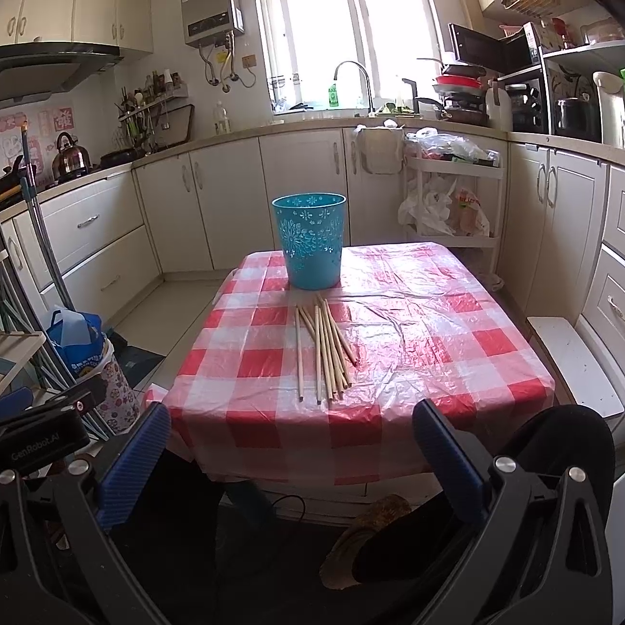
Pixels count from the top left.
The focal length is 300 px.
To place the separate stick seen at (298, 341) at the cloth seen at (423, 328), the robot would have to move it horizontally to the right in the image.
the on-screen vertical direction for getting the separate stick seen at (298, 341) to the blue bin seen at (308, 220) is up
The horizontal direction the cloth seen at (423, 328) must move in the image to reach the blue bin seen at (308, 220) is left.
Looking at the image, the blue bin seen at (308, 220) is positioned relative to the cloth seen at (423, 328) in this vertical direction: up.
